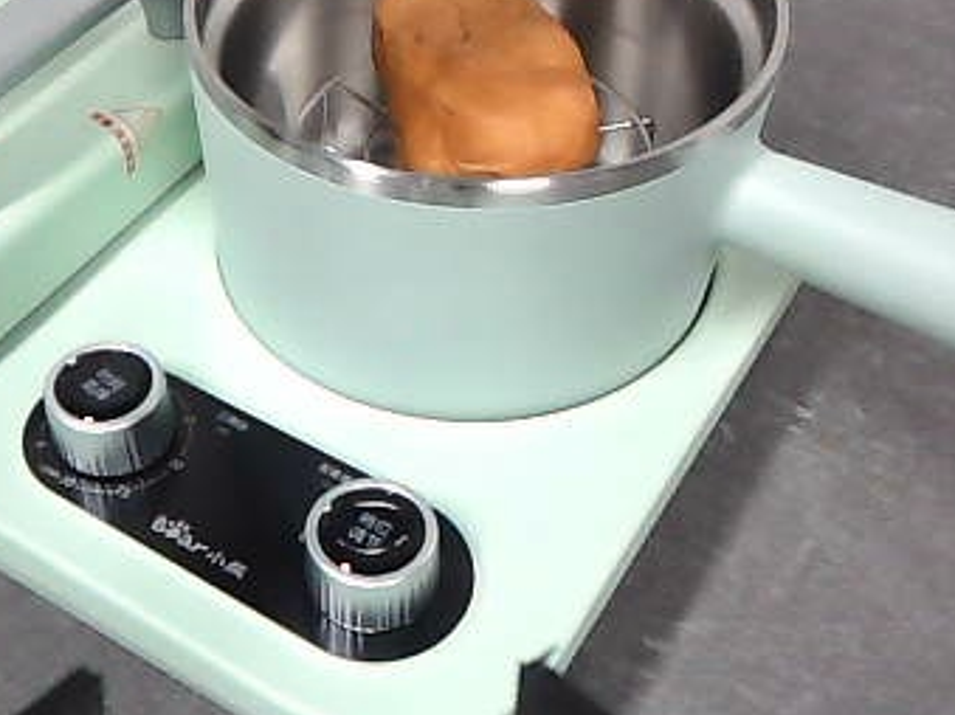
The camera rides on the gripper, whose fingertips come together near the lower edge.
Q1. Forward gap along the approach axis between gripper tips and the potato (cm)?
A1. Roughly 22.9 centimeters.

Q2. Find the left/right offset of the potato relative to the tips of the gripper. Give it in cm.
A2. 4.6 centimeters right.

